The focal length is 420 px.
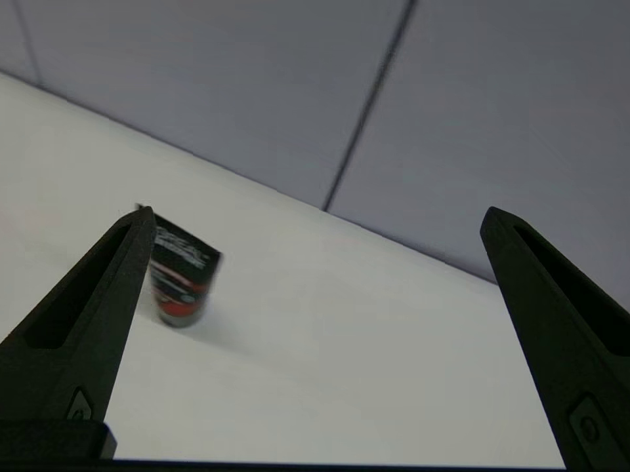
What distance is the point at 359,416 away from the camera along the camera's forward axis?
0.38 m

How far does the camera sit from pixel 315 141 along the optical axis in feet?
1.46

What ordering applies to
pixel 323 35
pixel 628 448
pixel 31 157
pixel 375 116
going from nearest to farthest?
pixel 628 448
pixel 323 35
pixel 375 116
pixel 31 157

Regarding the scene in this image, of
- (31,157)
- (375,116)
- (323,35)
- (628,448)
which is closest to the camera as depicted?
(628,448)

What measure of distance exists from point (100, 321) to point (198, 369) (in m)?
0.31

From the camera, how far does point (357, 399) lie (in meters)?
0.39

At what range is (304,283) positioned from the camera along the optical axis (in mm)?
451

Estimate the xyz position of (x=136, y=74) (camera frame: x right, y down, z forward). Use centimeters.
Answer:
(-19.8, -18.0, 45.3)

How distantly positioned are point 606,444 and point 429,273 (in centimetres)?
43.0

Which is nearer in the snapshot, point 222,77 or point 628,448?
point 628,448

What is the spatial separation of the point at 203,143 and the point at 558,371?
0.47 meters

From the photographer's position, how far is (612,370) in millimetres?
79

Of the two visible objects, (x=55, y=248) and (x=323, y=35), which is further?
(x=55, y=248)

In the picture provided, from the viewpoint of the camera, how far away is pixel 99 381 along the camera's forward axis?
3.29 inches

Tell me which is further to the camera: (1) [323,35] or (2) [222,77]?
(2) [222,77]

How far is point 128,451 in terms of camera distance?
1.030 ft

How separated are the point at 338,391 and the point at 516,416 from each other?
176 mm

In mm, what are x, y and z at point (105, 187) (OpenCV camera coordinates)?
(-240, -56, 464)

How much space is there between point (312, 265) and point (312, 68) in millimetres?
203

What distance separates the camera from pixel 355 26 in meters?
0.34

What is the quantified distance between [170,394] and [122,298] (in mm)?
288

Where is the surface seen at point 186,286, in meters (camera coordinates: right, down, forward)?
(-0.100, 0.039, 0.322)

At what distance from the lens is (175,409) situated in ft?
1.12
